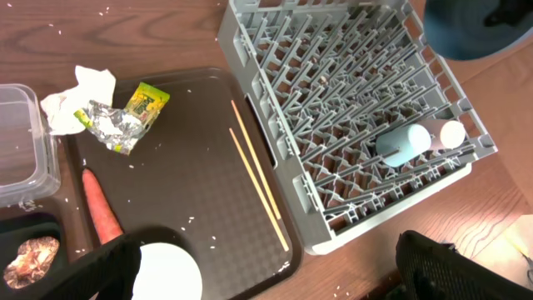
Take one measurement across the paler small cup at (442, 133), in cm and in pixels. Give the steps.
Real span ≈ 5.5 cm
Endpoints: (442, 119), (442, 148)
Apparent span = 148 − 119 = 29 px
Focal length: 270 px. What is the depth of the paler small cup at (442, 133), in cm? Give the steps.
Distance from the camera = focal length × real span / apparent span = 270 × 5.5 / 29 = 51.2 cm
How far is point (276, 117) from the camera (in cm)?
46.6
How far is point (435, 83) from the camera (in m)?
0.659
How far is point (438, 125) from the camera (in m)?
0.509
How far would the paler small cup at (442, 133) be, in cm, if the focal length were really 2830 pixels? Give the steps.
Distance from the camera = focal length × real span / apparent span = 2830 × 5.5 / 29 = 536.7 cm
